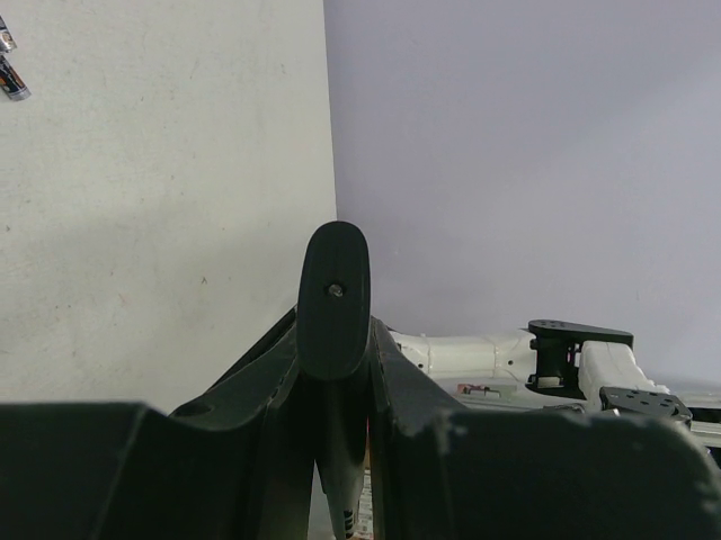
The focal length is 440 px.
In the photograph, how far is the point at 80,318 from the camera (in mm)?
291

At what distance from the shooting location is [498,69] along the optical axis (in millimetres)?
699

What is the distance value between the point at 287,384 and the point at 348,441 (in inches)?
0.95

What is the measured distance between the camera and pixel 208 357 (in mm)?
437

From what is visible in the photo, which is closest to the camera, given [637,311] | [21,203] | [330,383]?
[330,383]

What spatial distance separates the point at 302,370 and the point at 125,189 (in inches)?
11.85

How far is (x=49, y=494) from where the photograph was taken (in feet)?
0.099

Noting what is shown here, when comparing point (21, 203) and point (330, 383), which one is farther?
point (21, 203)

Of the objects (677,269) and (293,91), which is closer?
(293,91)

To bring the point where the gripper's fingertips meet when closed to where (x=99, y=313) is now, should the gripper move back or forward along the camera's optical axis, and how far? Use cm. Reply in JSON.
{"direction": "forward", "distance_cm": 15.6}

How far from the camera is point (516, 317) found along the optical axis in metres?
0.828

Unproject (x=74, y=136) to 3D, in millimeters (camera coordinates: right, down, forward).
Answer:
(-182, -89, 282)

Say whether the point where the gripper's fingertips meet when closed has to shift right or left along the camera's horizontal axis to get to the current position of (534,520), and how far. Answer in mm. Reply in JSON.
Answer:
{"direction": "right", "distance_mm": 17}

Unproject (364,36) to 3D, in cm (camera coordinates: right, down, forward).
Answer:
(1.0, -39.7, 73.2)

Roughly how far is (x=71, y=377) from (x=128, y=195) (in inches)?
5.28

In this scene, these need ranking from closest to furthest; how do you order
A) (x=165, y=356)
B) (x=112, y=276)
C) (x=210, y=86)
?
(x=112, y=276)
(x=165, y=356)
(x=210, y=86)

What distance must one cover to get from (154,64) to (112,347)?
222mm

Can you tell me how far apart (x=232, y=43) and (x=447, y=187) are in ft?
1.447

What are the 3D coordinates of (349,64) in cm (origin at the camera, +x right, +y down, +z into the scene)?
(-1.4, -35.9, 75.1)

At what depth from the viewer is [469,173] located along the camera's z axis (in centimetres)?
76.2

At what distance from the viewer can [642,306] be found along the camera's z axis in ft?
2.526

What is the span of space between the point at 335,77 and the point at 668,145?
0.548 metres

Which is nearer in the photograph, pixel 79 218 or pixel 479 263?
pixel 79 218

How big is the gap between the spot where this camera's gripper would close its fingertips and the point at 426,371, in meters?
0.415

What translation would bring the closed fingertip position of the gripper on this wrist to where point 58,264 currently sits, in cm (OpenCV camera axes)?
(-18.3, -2.3, 12.4)

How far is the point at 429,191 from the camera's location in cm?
78.9

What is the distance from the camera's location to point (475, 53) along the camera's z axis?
700 mm
